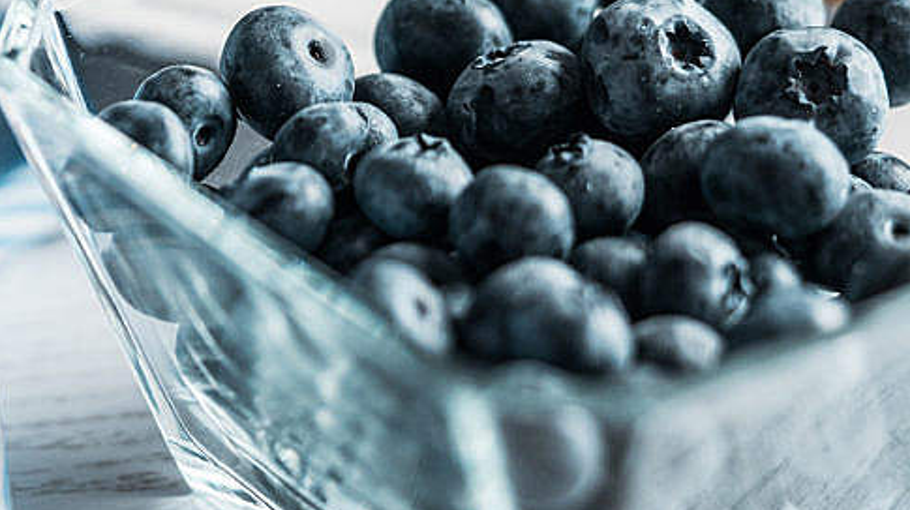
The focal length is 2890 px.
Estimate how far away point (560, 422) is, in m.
0.242
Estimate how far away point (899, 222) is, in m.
0.265
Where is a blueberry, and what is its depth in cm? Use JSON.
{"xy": [546, 319], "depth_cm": 25.1}
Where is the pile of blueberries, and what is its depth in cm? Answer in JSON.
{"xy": [612, 154], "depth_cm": 27.0}
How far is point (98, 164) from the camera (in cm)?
26.5
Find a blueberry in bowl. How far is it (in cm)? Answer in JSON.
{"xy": [817, 87], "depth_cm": 27.7}
